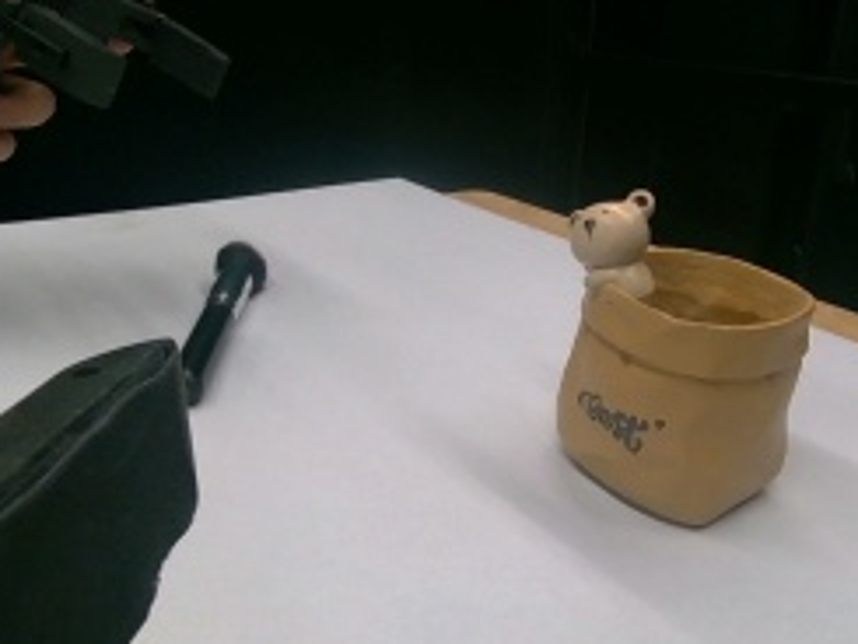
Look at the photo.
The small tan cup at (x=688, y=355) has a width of 7.6 centimeters.
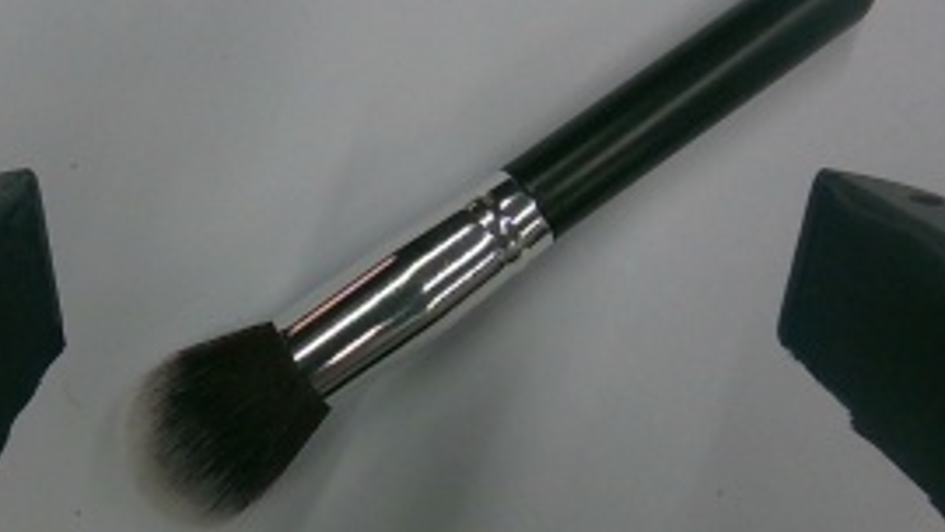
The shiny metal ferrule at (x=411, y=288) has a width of 1.6 centimeters.
